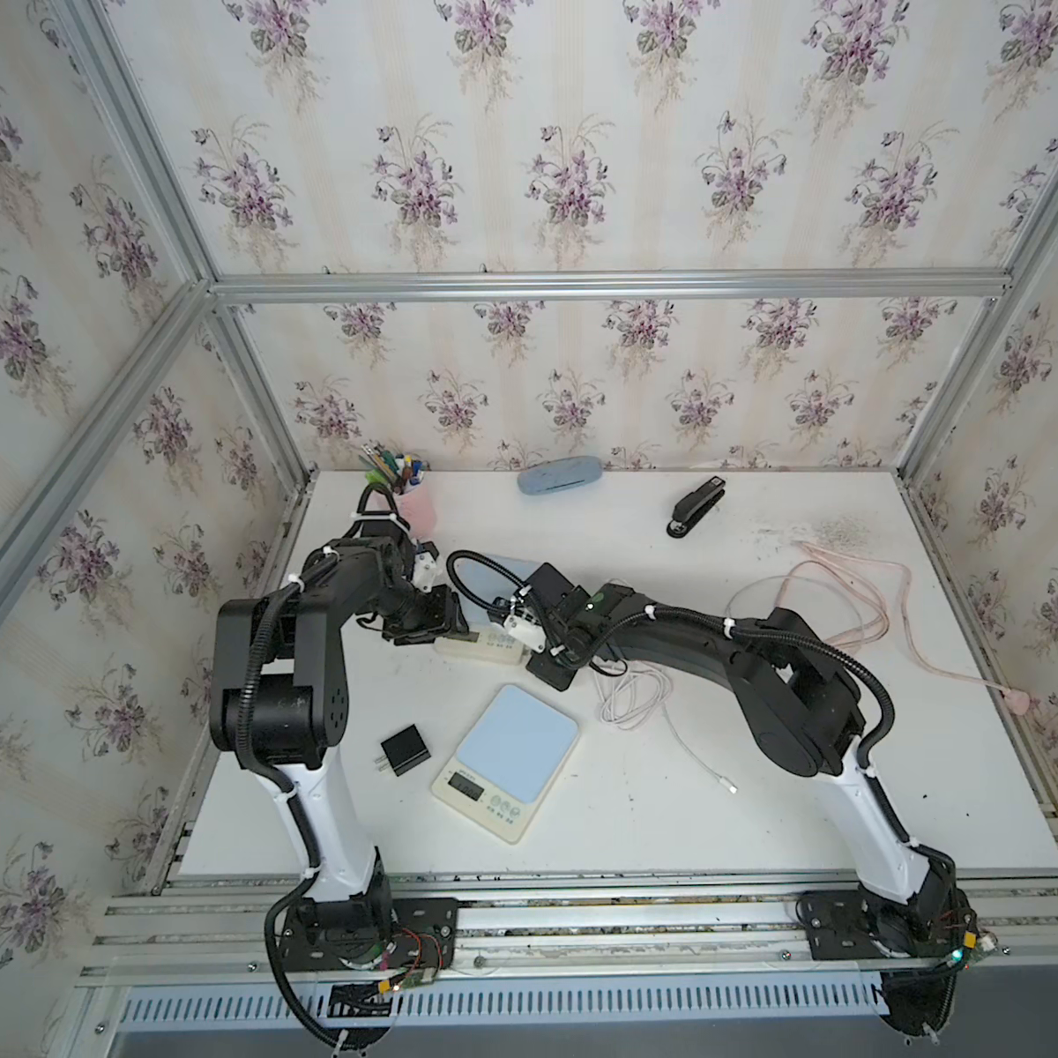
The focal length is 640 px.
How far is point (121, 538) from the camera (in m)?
0.780
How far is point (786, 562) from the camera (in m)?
1.095
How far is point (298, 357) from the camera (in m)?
1.064
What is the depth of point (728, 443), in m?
1.225
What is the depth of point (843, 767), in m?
0.578
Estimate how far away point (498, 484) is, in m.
1.239
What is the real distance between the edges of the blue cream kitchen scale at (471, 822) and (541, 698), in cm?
17.8
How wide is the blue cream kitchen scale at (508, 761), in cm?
13.6
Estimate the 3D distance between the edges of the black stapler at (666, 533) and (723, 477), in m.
0.152
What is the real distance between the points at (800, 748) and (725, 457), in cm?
78.1
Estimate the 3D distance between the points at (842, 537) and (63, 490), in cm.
109.1
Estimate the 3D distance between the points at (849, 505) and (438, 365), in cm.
77.7
